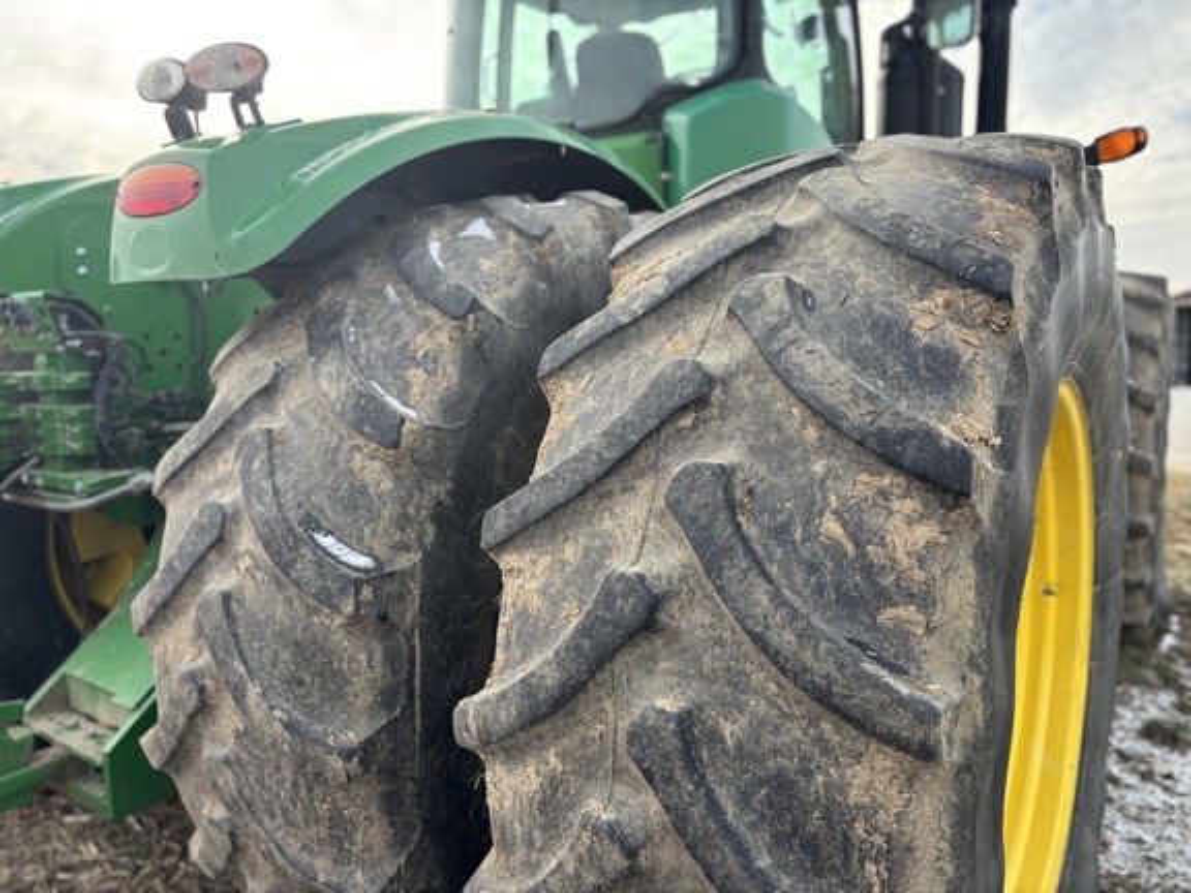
the red reflector at pixel x=158, y=189 depth: 2.59 m.
the red reflector at pixel x=158, y=189 overall length: 0.15 m.
